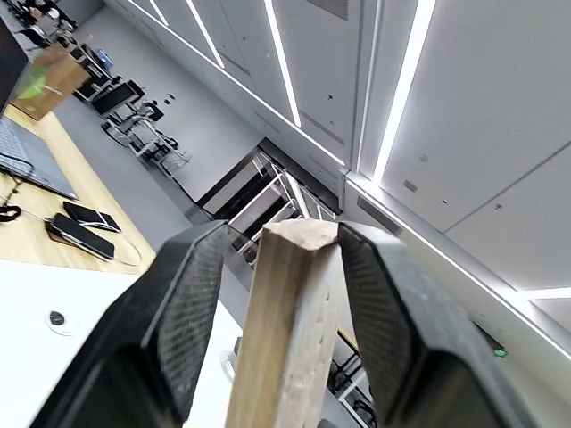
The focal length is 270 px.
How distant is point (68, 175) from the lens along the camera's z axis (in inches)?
34.54

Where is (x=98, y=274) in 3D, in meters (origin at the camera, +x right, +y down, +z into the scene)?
(-0.401, 0.115, 0.588)

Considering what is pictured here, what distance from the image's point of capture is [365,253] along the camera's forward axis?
0.074 meters

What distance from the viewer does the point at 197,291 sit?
73 millimetres

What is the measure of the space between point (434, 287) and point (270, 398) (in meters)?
0.077

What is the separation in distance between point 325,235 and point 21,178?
0.852 m

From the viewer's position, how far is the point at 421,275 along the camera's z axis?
2.55 inches

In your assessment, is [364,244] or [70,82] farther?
[70,82]

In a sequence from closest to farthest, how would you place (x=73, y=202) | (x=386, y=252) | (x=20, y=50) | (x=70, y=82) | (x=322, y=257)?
(x=386, y=252) → (x=322, y=257) → (x=20, y=50) → (x=73, y=202) → (x=70, y=82)

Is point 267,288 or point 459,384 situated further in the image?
point 267,288

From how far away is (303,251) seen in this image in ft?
0.302

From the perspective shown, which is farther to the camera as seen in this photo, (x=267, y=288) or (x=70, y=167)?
(x=70, y=167)

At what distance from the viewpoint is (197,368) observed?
0.074m

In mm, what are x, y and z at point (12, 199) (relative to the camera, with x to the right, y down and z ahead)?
(-569, -45, 563)

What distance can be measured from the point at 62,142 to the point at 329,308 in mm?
1364

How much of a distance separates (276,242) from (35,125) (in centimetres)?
131.5

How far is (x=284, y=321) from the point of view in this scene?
3.77 inches

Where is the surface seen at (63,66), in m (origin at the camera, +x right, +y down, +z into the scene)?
(-0.812, -0.571, 0.987)

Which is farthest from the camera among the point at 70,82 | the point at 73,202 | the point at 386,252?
the point at 70,82

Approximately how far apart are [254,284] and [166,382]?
0.160 feet

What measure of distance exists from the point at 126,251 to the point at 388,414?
2.839 ft

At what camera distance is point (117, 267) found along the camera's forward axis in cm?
68.1

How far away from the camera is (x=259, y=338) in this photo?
10.3 cm
